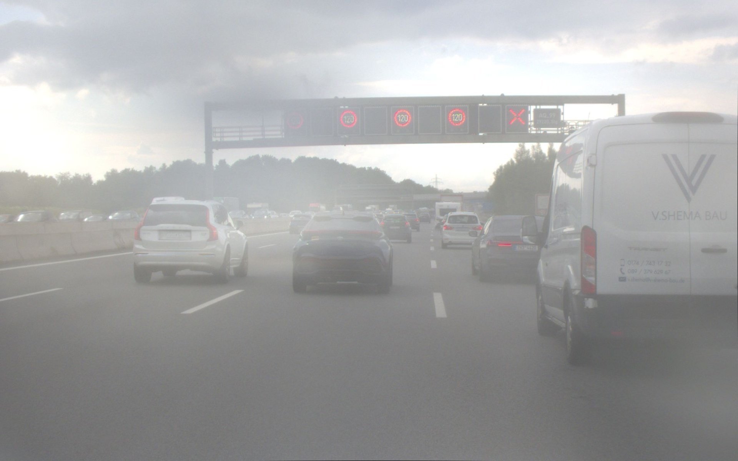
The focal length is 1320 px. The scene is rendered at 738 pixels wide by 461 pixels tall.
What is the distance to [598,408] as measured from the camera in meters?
11.0

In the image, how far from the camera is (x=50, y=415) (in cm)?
992

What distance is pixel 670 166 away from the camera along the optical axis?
11.4 metres

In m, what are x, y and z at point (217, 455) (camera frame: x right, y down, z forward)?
(-0.92, 1.41, 8.14)

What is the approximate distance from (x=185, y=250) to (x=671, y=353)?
1538 centimetres

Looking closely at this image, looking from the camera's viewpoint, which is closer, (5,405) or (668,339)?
(5,405)

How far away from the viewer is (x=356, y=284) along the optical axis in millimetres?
22817

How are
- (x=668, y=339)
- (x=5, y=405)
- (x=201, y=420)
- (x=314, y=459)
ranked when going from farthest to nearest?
(x=668, y=339), (x=5, y=405), (x=201, y=420), (x=314, y=459)

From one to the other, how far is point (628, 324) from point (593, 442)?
2.71m

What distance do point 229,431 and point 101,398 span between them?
2.02m

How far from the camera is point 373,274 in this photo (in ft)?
75.1

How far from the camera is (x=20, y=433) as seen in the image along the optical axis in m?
9.06

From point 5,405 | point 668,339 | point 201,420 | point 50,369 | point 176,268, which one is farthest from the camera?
point 176,268

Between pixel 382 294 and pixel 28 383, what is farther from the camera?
pixel 382 294

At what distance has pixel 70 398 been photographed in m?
10.7

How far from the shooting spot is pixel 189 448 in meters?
8.47

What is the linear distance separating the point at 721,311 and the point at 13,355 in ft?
23.4

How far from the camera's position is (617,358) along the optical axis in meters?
11.6

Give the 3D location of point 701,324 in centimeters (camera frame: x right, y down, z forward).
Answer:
(289, 84, 1137)

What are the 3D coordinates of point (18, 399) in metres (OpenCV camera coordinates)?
(-2.81, 1.39, 10.63)

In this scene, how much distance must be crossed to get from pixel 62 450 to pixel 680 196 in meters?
5.80

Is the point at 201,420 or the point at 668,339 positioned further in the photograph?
the point at 668,339

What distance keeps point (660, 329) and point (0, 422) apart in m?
5.57
